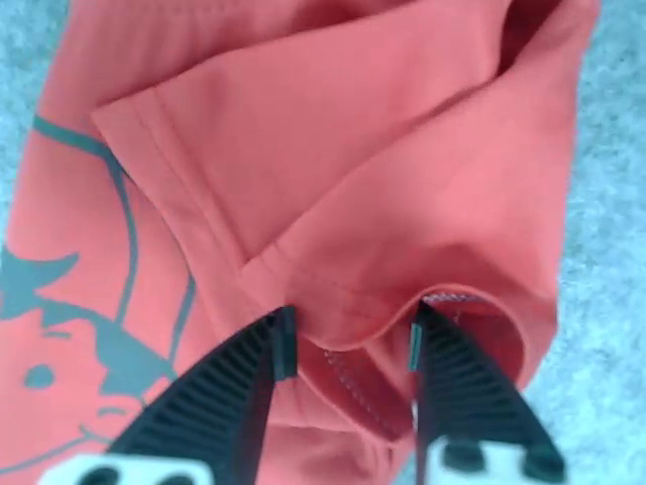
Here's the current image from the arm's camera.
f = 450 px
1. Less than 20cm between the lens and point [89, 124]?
yep
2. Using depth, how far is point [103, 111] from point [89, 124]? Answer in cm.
approximately 0.7cm
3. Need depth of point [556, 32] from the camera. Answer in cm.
approximately 9.7cm
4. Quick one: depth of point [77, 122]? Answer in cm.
approximately 11.6cm
